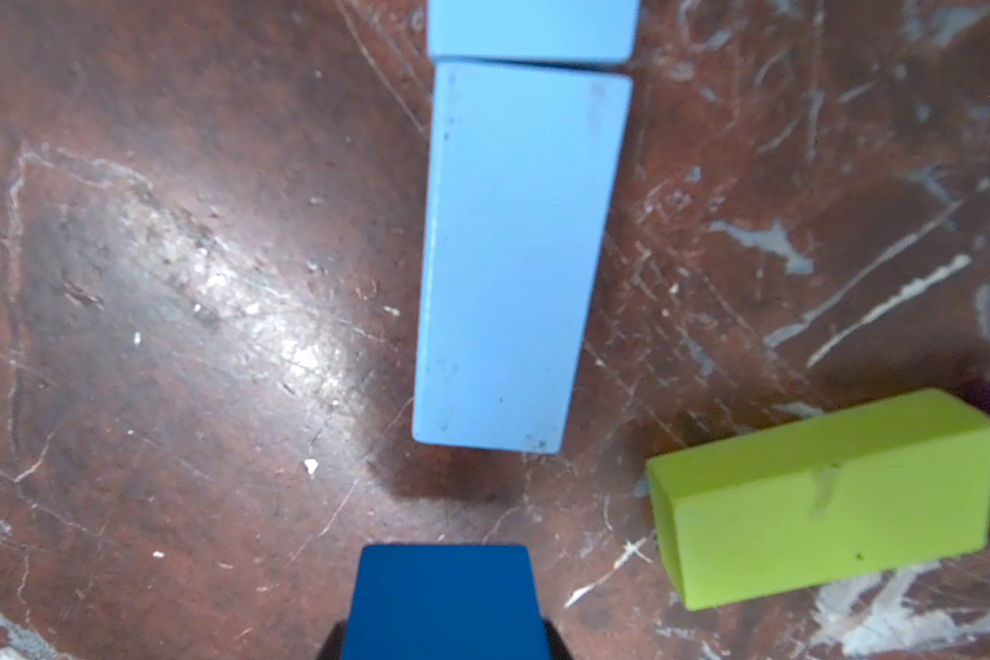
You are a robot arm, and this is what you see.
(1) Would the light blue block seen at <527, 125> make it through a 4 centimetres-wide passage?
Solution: yes
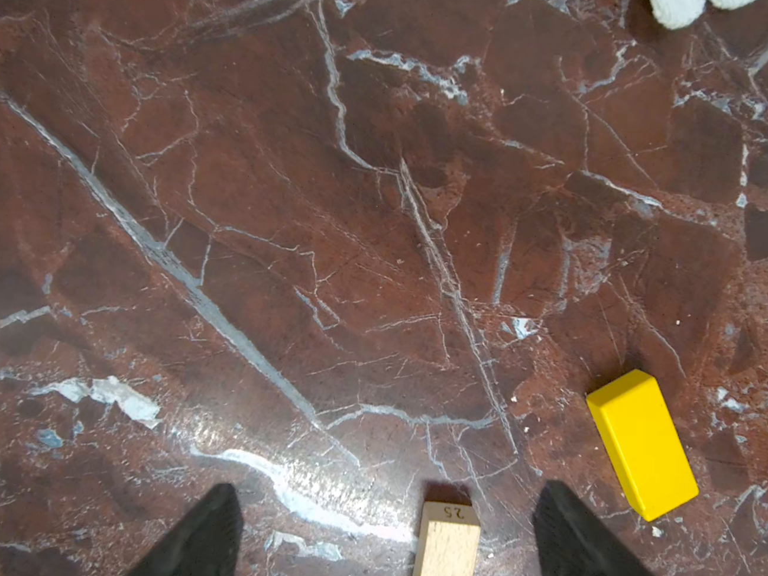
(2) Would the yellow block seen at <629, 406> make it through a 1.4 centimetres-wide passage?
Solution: no
